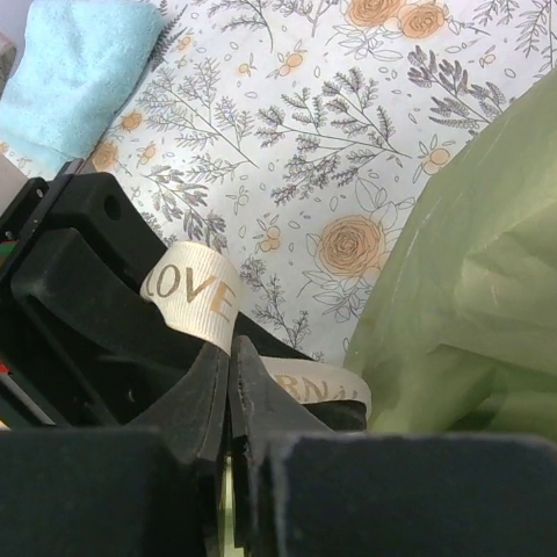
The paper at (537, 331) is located 9.2 centimeters from the end effector's fingertips.
